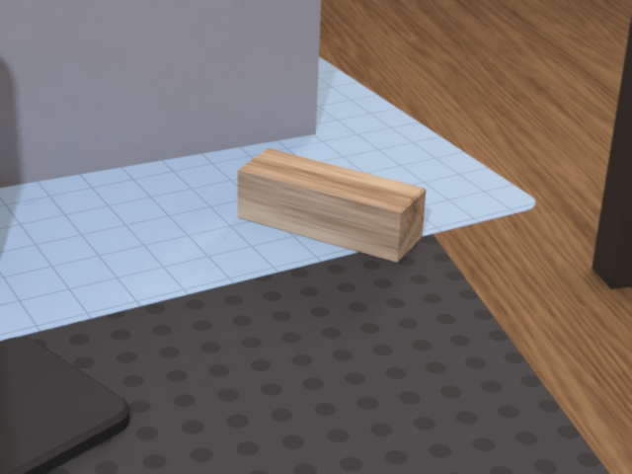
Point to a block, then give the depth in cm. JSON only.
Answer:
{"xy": [331, 203], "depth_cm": 61.4}

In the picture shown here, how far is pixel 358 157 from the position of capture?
0.71 meters

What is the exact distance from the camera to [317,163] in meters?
0.64

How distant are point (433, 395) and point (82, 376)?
0.14 metres

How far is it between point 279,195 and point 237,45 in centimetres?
10.7

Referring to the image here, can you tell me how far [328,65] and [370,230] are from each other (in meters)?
0.25

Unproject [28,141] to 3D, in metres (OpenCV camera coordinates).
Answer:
(-0.146, -0.048, 0.661)

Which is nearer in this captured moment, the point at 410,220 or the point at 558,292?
the point at 410,220

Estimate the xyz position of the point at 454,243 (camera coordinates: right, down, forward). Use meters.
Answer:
(0.251, 0.012, 2.357)

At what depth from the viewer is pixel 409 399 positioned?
0.52 meters

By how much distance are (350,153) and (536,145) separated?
6.850 ft

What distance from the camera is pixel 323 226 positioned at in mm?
622

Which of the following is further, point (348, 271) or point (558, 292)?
point (558, 292)

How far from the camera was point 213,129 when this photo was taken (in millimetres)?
707

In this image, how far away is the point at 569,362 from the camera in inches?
79.82

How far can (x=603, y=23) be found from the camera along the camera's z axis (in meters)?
3.47

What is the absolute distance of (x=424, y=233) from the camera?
638mm

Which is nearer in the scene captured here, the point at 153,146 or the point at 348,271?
the point at 348,271
